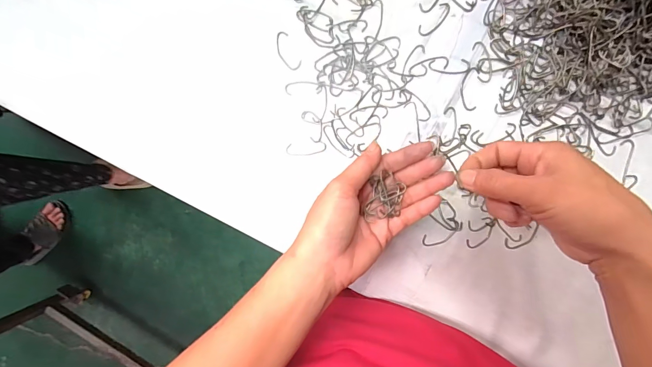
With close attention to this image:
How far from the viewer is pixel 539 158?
0.770ft

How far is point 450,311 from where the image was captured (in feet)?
1.108

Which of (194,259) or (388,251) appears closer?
(388,251)

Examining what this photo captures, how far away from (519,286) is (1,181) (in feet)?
3.733

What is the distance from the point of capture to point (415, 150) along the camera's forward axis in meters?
0.281

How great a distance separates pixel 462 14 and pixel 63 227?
1.456m

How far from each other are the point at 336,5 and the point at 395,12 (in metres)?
0.056

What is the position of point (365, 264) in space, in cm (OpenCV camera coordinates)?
(3.1, 6.4, 26.9)

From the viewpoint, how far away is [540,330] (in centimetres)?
32.7

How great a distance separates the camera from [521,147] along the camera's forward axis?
0.246 m

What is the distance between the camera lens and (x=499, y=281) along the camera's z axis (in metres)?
0.330

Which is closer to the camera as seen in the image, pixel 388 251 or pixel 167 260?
pixel 388 251

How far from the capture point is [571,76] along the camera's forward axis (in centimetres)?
30.5

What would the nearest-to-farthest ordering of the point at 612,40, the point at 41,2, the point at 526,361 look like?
the point at 612,40 < the point at 526,361 < the point at 41,2

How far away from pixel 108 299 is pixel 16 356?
36.8cm

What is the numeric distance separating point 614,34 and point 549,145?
5.82 inches

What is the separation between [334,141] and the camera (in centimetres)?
34.1

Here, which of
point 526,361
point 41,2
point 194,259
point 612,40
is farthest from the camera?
point 194,259

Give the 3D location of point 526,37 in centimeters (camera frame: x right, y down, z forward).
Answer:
(18.2, -13.2, 31.1)

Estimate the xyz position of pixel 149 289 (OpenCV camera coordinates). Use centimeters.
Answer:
(-63.7, 38.4, 124.4)

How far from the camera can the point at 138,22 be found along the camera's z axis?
37.4 centimetres

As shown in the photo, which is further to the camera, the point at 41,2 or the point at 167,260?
the point at 167,260

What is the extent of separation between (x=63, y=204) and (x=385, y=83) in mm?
1385
